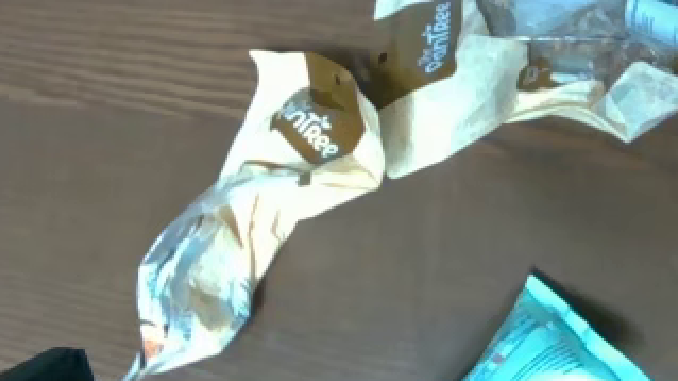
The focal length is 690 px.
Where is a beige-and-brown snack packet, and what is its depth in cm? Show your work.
Pixel: (304, 156)
Endpoints: (186, 362), (342, 69)
Span in the image = √((342 - 186)² + (362 - 69)²) = 332 px
True span ≈ 18.4 cm
Depth = focal length · true span / span in the image = 690 · 18.4 / 332 = 38.2 cm
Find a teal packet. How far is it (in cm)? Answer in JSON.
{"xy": [551, 375], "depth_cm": 33.7}
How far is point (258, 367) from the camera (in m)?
0.401
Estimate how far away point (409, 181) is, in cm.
42.2
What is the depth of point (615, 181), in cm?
40.3
